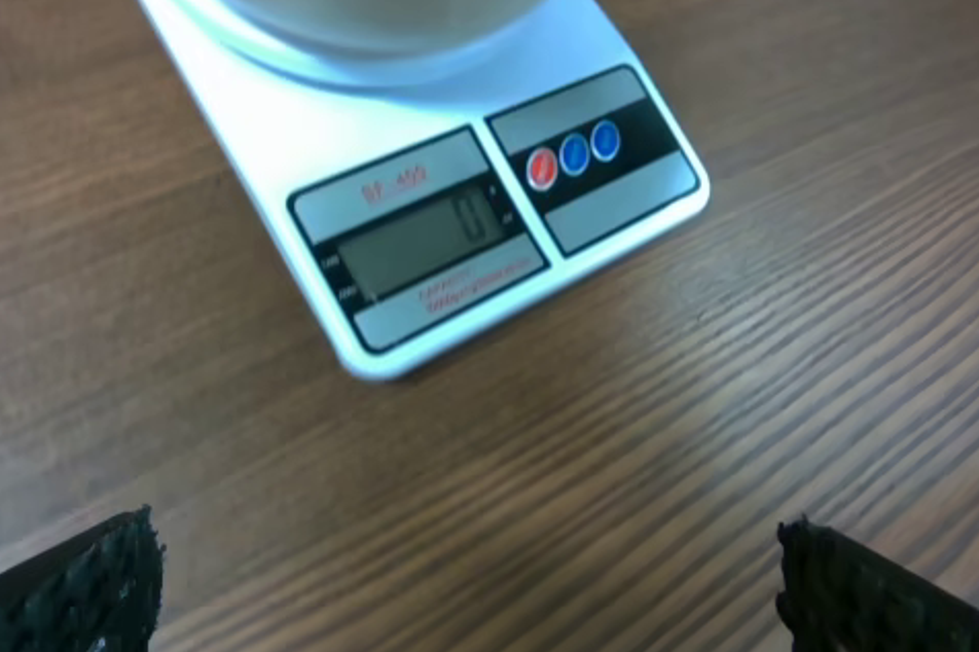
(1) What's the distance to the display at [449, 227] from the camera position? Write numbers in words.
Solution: two hundred fourteen millimetres
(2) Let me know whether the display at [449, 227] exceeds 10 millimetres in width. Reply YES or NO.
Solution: YES
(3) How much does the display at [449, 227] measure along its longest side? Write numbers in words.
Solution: fifty millimetres
